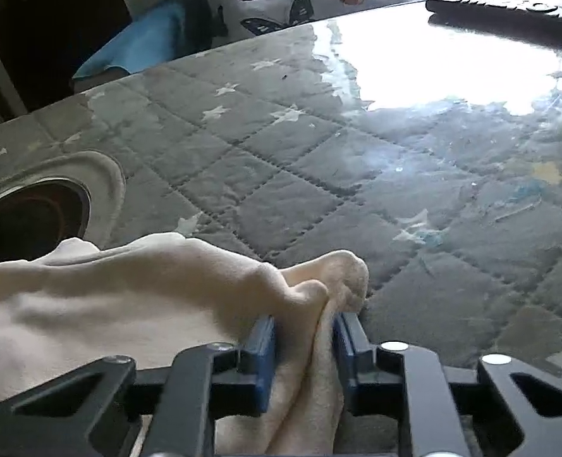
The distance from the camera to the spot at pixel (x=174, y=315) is 173mm.
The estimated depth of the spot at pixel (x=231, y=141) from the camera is 328mm.
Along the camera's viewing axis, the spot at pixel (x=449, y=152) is 243mm out.
